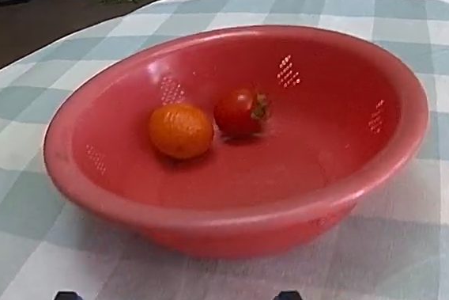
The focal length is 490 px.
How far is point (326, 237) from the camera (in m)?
0.234
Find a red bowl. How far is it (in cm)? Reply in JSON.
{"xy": [347, 122], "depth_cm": 27.6}
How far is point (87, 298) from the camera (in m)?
0.237
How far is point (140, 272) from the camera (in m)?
0.243
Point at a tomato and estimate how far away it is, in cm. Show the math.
Pixel: (242, 112)
Edge pixels: (213, 112), (268, 112)
Size in pixels = 268 - 213 = 55 px
Actual size: about 3.5 cm
Depth = focal length * actual size / size in pixels = 490 * 3.5 / 55 = 31.2 cm
